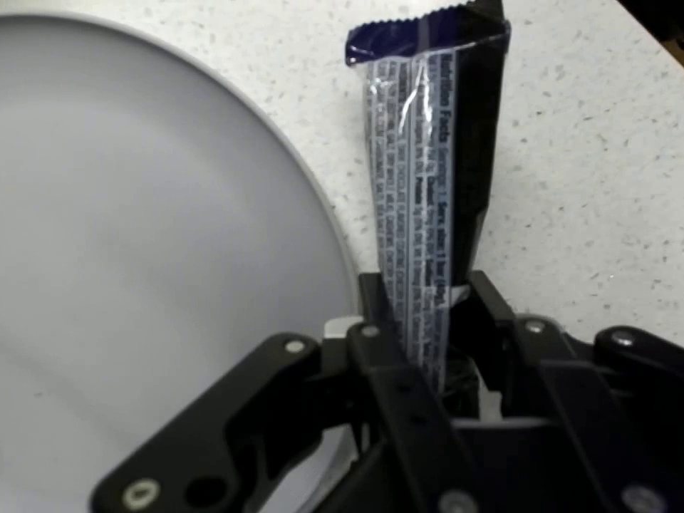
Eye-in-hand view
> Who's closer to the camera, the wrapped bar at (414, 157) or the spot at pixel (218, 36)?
The wrapped bar at (414, 157), I think.
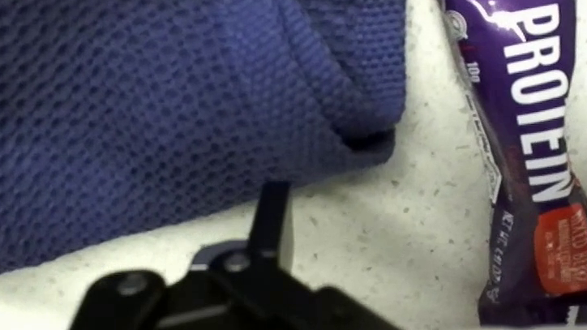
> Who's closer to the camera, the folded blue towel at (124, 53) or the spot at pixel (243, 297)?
The spot at pixel (243, 297), I think.
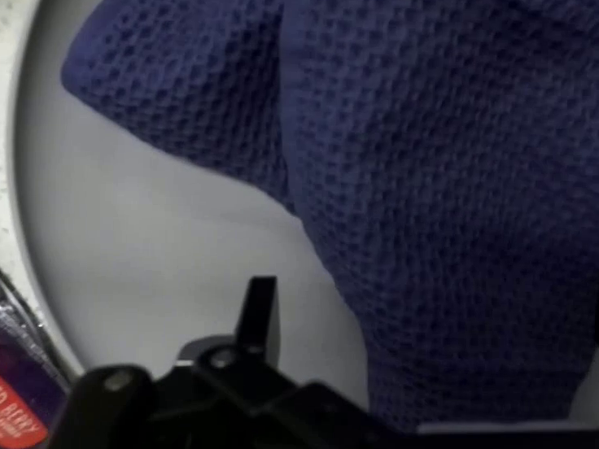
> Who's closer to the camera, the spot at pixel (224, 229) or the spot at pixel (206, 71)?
The spot at pixel (206, 71), I think.
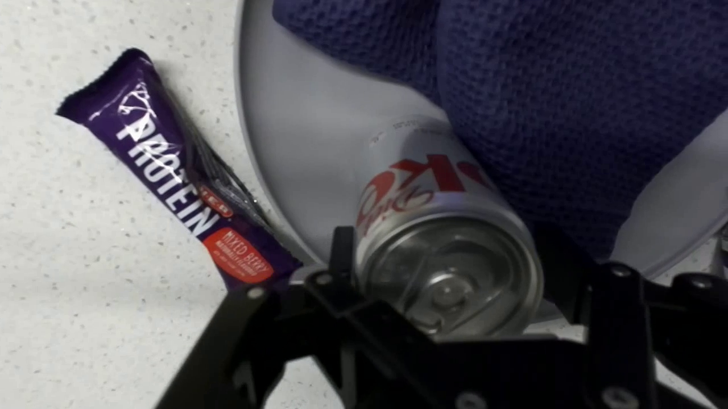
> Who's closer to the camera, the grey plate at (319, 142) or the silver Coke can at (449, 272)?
The silver Coke can, I think.
